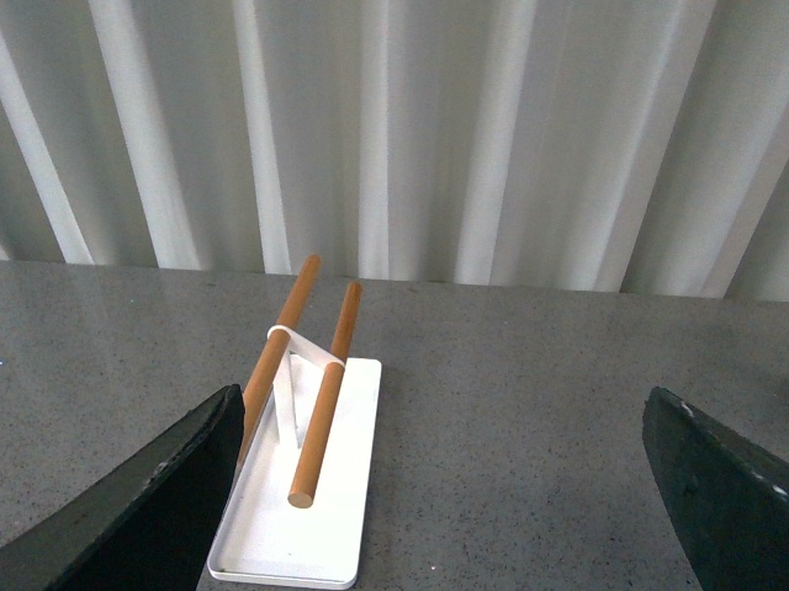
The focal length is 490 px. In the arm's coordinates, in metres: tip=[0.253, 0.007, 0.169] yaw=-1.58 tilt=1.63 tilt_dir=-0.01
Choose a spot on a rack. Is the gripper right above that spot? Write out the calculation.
Rack: pixel (303, 491)
Going straight down, the gripper lands: below the image
Error right in the image ≈ -0.056 m
Error up in the image ≈ 0.118 m
Image right, in the arm's axes = (cos(yaw), sin(yaw)) = (cos(-1.58), sin(-1.58)) = (-0.009, -1.000)
Image up, in the arm's axes = (-sin(yaw), cos(yaw)) = (1.000, -0.009)
Move = error right × image right + error up × image up = -0.056 × (-0.009, -1.000) + 0.118 × (1.000, -0.009) = (0.119, 0.055) m
New position = tip + move = (0.253, 0.007) + (0.119, 0.055) = (0.372, 0.062) m
Length of the move = √(0.119² + 0.055²) = 0.131 m
Lined up (within 0.02 m)? 0.131 ≥ 0.02, so no
